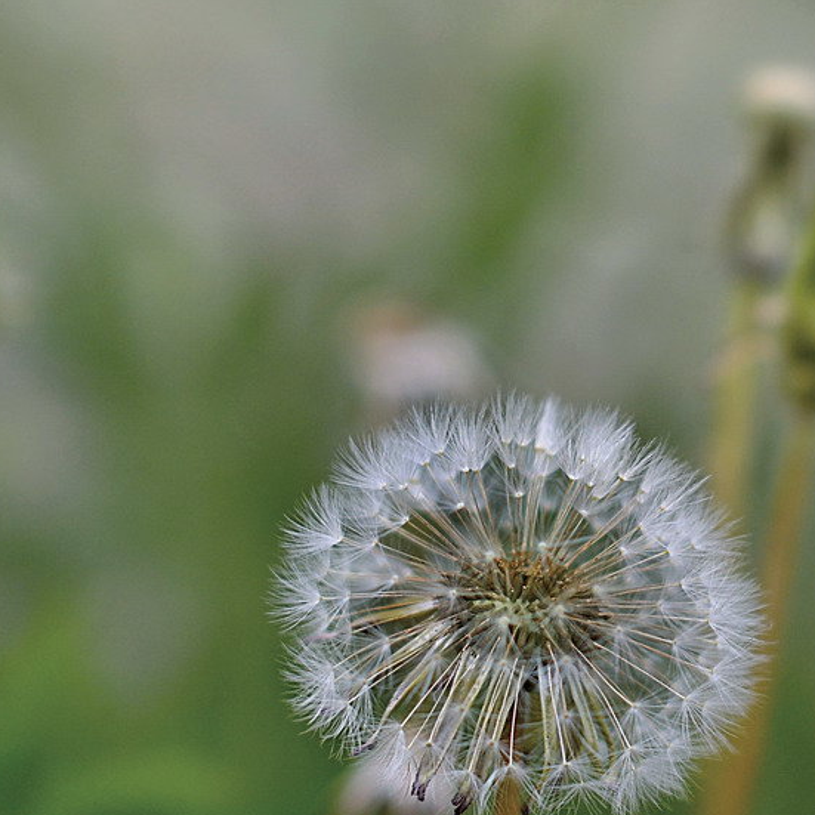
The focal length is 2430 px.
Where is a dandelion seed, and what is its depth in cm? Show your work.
Position in the image: (516, 610)
Edge pixels: (286, 558), (755, 658)
Apparent size = sqrt((755 - 286)^2 + (658 - 558)^2) = 480 px
Real size: about 4.3 cm
Depth = focal length * real size / apparent size = 2430 * 4.3 / 480 = 21.8 cm
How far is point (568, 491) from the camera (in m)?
0.23
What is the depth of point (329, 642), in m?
0.22
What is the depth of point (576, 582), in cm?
21.7
